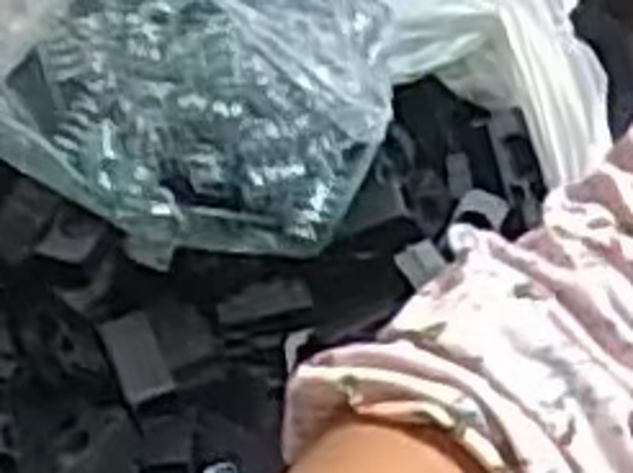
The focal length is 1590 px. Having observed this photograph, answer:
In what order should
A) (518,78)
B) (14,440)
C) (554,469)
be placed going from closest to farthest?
1. (554,469)
2. (14,440)
3. (518,78)

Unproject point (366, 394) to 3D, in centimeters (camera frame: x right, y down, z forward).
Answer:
(1.0, 3.3, 33.4)

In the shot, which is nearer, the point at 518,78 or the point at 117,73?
the point at 117,73

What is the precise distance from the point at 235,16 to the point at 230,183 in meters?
0.07

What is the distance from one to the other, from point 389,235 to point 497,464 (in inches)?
12.47

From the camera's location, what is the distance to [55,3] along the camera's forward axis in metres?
0.59

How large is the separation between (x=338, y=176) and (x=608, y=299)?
296mm

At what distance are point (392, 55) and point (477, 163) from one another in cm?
6.1

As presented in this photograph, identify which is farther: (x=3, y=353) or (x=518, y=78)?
(x=518, y=78)

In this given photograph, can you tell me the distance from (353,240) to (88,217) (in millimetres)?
107

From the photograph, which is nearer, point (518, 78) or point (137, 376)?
point (137, 376)

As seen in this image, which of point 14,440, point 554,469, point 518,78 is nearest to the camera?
point 554,469

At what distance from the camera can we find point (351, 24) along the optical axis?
25.37 inches

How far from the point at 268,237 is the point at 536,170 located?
13.3cm

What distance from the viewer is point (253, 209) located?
62.9cm

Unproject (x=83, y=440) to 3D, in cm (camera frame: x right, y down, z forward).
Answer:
(-9.0, 7.9, 61.4)

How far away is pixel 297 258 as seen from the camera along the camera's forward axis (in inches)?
25.21

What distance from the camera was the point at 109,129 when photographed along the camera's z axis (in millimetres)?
615

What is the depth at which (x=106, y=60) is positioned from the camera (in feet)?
2.01

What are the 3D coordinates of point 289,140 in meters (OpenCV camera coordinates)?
(-0.011, -0.038, 0.618)

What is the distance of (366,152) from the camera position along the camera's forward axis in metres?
0.62

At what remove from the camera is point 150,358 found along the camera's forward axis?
63.1cm

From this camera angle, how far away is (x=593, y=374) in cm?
33.3
